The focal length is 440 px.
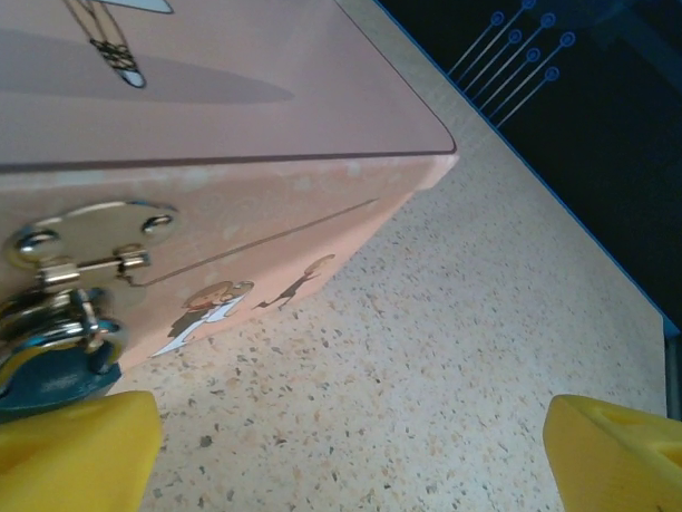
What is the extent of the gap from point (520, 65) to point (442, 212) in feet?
1.303

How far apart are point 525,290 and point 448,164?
0.217 metres

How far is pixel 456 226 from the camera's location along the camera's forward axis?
31.9 centimetres

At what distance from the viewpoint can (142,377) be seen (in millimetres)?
126

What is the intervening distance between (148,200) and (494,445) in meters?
0.191

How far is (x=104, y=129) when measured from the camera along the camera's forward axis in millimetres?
61

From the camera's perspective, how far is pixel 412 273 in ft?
0.806

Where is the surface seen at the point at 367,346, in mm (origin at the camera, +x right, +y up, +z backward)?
(11, -39, -188)

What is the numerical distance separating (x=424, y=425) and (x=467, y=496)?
0.101ft

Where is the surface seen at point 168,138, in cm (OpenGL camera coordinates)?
(-2.7, 1.8, -6.7)

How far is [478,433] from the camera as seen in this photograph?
19.6cm

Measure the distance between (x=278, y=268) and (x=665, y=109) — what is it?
0.589 metres

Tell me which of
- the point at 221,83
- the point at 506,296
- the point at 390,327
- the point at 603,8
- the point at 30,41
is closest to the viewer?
the point at 30,41

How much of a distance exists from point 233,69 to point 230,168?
0.108 ft

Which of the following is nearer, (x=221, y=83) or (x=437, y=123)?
(x=221, y=83)

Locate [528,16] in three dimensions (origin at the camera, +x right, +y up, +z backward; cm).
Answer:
(25.2, 32.1, -57.4)

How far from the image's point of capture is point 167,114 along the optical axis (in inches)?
2.80

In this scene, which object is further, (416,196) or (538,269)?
(538,269)

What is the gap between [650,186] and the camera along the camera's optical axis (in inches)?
21.16

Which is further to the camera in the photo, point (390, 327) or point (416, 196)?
point (416, 196)

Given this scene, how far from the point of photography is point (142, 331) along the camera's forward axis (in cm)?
10.6

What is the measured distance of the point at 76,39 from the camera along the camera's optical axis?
0.228ft

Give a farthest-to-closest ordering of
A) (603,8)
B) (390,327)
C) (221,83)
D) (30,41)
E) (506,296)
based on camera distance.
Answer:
1. (603,8)
2. (506,296)
3. (390,327)
4. (221,83)
5. (30,41)
